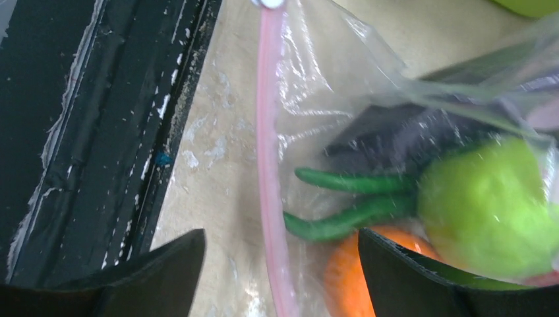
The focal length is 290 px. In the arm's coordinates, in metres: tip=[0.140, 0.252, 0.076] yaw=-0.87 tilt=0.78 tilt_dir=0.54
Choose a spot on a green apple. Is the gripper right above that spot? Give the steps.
Green apple: pixel (492, 228)
Where the gripper would land: (266, 213)
Gap right in the picture ≈ 0.100 m
Gap up in the picture ≈ 0.003 m
Picture right, in the arm's axes = (cos(yaw), sin(yaw)) = (cos(-0.87), sin(-0.87)) = (0.645, -0.764)
Picture up, in the arm's axes = (-sin(yaw), cos(yaw)) = (0.764, 0.645)
Move = gap right * picture right + gap up * picture up = 0.100 * (0.645, -0.764) + 0.003 * (0.764, 0.645) = (0.067, -0.074) m
Target = tip + move = (0.140, 0.252) + (0.067, -0.074) = (0.207, 0.178) m
Distance to move = sqrt(0.067^2 + (-0.074)^2) = 0.100 m
Lined up (within 0.02 m)? 0.100 >= 0.02, so no
